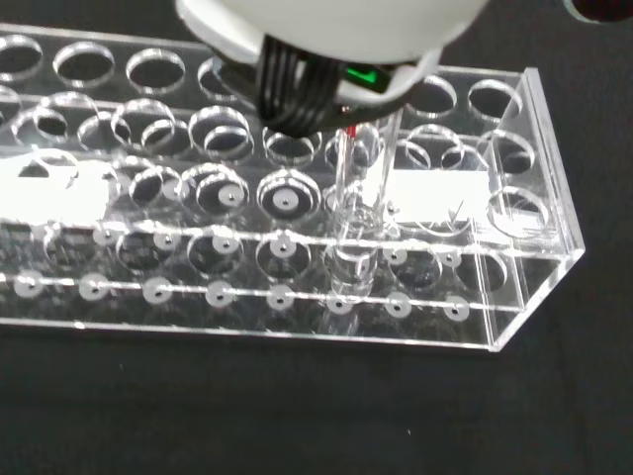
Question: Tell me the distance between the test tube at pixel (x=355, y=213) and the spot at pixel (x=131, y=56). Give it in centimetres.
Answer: 9.5

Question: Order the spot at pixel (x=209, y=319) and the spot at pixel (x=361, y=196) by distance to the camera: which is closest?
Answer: spot at pixel (x=361, y=196)

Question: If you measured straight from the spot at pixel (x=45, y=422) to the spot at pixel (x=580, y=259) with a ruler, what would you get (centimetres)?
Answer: 22.7

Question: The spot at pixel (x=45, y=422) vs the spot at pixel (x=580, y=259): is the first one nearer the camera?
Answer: Yes.

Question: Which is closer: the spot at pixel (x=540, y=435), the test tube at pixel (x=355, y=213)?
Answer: test tube at pixel (x=355, y=213)

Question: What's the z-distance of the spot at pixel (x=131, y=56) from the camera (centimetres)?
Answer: 20.9

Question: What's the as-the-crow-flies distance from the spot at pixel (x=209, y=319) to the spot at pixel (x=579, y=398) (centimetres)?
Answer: 14.7

